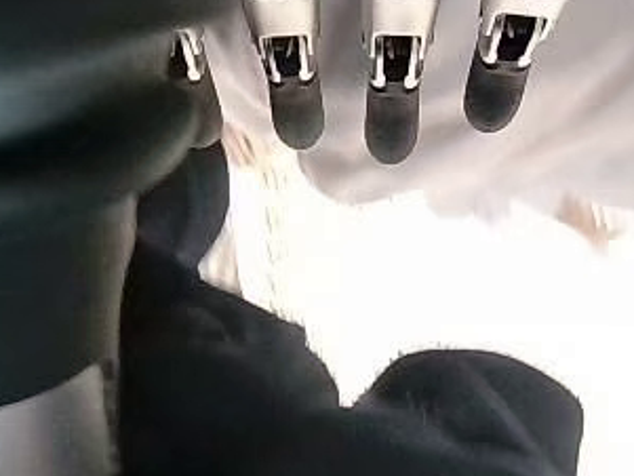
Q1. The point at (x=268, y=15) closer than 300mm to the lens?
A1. Yep

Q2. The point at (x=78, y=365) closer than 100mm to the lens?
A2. Yep

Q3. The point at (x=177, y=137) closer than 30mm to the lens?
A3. Nope

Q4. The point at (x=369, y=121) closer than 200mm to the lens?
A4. Yep

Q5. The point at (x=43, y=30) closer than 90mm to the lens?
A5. Yep

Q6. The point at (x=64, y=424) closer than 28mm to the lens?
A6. Nope

